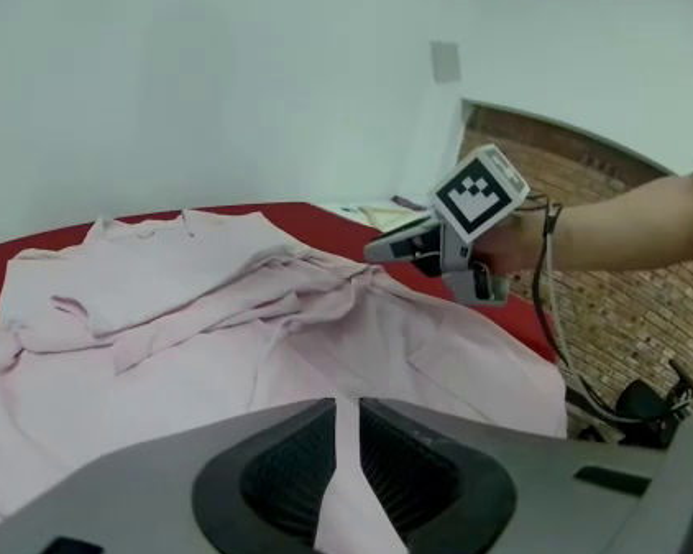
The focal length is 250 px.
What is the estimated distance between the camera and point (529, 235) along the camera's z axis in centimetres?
21.6

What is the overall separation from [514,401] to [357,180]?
964 millimetres

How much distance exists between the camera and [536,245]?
217 mm

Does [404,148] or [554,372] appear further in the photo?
[404,148]

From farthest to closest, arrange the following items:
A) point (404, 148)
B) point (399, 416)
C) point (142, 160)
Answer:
point (404, 148) > point (142, 160) > point (399, 416)

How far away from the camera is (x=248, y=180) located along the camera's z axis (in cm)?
64.3

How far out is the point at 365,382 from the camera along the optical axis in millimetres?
217

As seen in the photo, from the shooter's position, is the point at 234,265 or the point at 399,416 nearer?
the point at 399,416

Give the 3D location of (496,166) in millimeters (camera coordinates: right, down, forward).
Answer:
(132, -97, 190)

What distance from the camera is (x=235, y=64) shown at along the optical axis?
18.09 inches

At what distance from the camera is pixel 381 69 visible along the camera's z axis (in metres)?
0.816

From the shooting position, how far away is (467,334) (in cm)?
31.4

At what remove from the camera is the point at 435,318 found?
33.6 cm

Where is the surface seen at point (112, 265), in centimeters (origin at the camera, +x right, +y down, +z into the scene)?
(-31.6, -1.6, 26.1)

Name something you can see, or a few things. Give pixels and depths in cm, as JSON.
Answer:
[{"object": "pink shirt", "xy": [191, 324], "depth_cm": 21.5}]

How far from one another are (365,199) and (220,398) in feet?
3.460

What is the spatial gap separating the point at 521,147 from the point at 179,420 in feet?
5.452

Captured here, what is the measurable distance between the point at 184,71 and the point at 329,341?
0.624 metres
